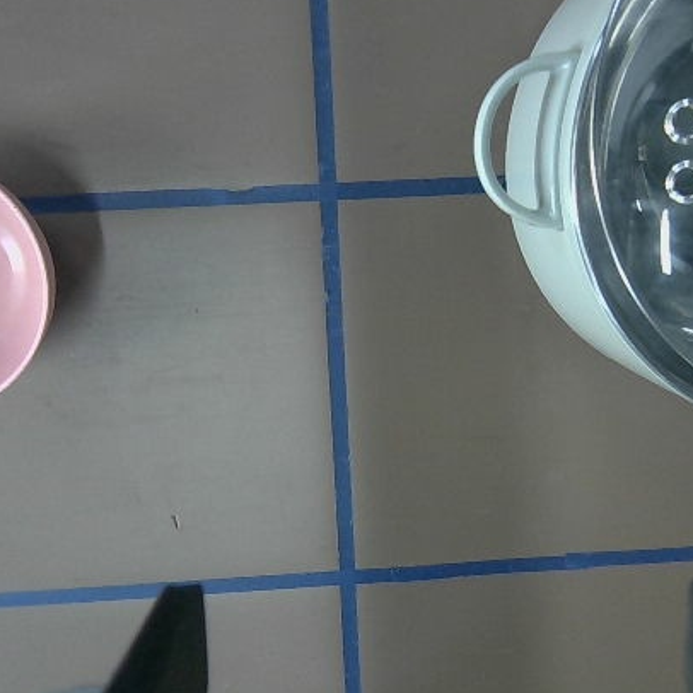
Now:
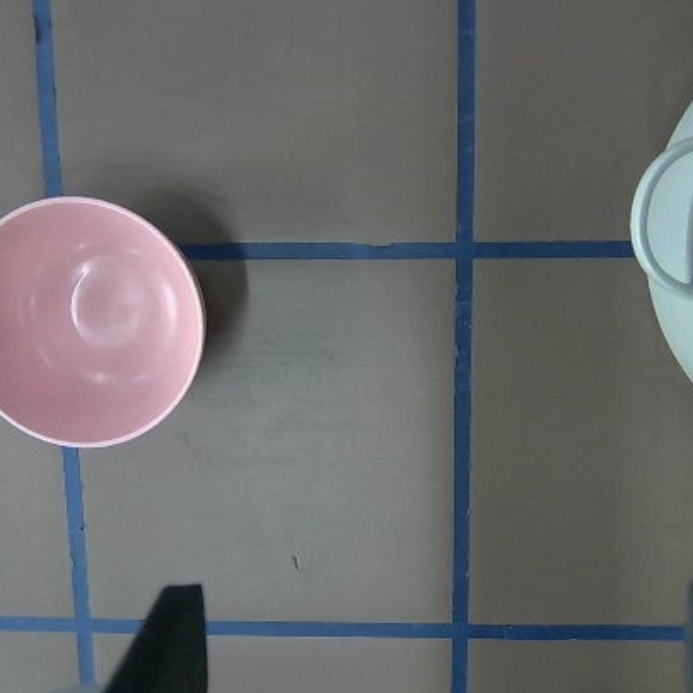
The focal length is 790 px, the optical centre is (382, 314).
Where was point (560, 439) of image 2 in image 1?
[436, 379]
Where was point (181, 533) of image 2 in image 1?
[52, 500]
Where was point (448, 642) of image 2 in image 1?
[336, 589]
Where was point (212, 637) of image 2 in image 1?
[97, 602]
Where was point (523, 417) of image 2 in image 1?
[397, 359]
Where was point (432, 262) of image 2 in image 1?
[296, 205]
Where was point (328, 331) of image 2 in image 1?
[192, 282]
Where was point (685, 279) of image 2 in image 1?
[533, 206]
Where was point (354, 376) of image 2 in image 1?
[222, 327]
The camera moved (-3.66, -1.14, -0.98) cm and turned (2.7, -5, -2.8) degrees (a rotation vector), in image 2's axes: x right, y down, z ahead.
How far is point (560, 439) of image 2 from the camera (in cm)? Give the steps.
Same point in image 1: (436, 379)
Lens distortion: small
Without the rotation = (436, 379) rotated by (-2.7, 5, 2.8) degrees = (502, 422)
Shift in x = 502 − 560 = -58 px
Pixels from centre = 502 − 382 = 120 px
Depth = (focal length × move right − pixels from centre × move ahead) ÷ shift = (790 × (-3.66) − 120 × (-0.98)) ÷ (-58) = (-2891.4 − (-117.6)) ÷ (-58) = -2773.8 ÷ (-58) = 47.8 cm
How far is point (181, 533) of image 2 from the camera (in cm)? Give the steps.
Same point in image 1: (52, 500)
Lens distortion: small
Without the rotation = (52, 500) rotated by (-2.7, 5, 2.8) degrees = (118, 519)
Shift in x = 118 − 181 = -63 px
Pixels from centre = 118 − 382 = -264 px
Depth = (focal length × move right − pixels from centre × move ahead) ÷ shift = (790 × (-3.66) − (-264) × (-0.98)) ÷ (-63) = (-2891.4 − 258.72) ÷ (-63) = -3150.12 ÷ (-63) = 50.0 cm
